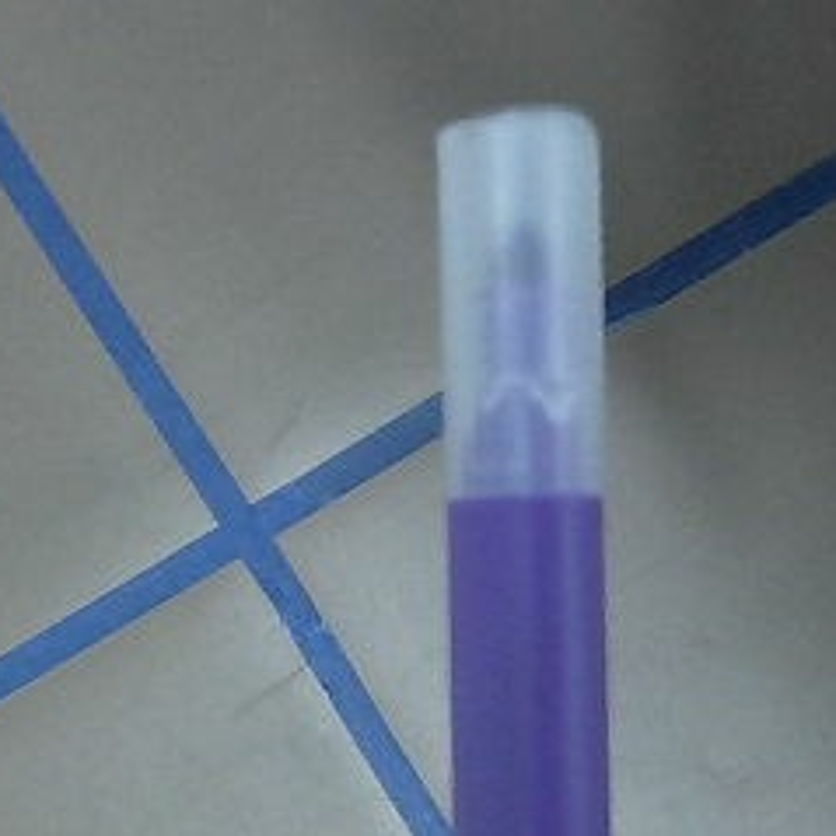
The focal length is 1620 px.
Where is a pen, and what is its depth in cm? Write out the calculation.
Pixel: (522, 246)
Edge pixels: (452, 756), (606, 752)
Span in pixels = √((606 − 452)² + (756 − 752)²) = 154 px
True span ≈ 1.5 cm
Distance = focal length × true span / span in pixels = 1620 × 1.5 / 154 = 15.8 cm
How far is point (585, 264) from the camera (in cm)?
16.0
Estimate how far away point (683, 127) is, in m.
0.395
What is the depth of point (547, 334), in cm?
15.6
